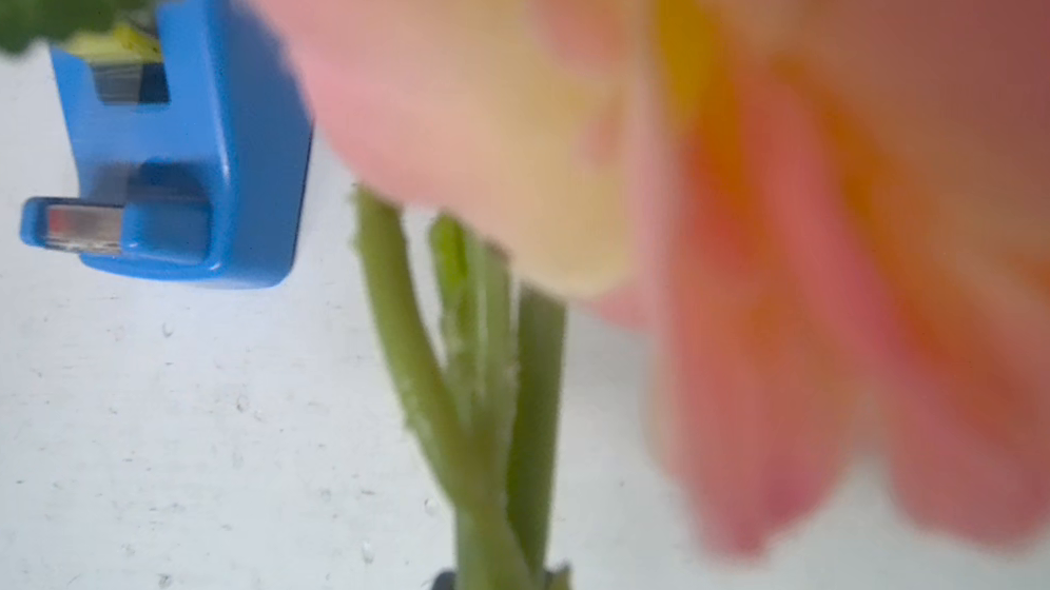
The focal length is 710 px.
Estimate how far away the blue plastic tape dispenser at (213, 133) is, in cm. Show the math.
Physical size ≈ 6.0 cm
Endpoints: (63, 111), (308, 148)
Size in pixels = √((308 − 63)² + (148 − 111)²) = 248 px
Depth = focal length × physical size ÷ size in pixels = 710 × 6.0 ÷ 248 = 17.2 cm
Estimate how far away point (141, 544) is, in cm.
19.7
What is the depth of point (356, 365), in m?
0.181
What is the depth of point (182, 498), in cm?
19.4
